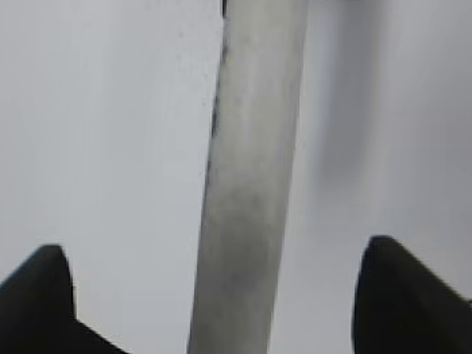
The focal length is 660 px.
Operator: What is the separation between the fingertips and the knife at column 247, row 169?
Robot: 3.0 centimeters
